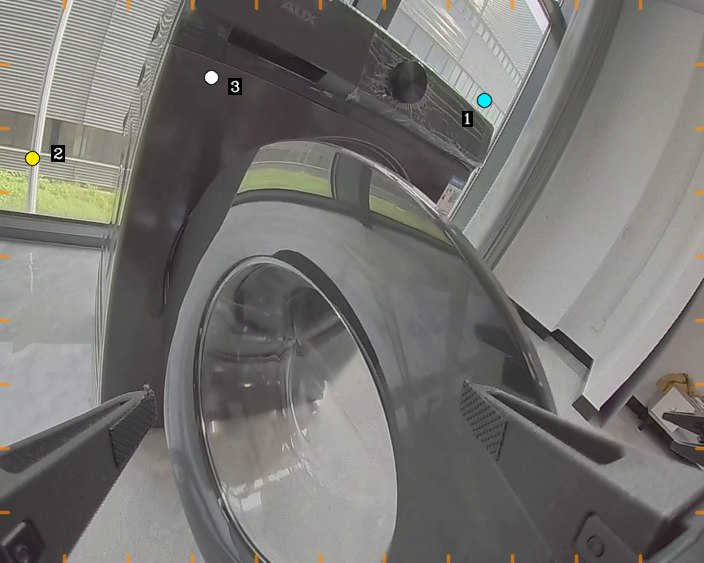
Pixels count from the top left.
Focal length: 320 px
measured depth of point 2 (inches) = 25.2
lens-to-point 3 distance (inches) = 10.2
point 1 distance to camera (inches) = 64.7
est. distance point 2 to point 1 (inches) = 83.7
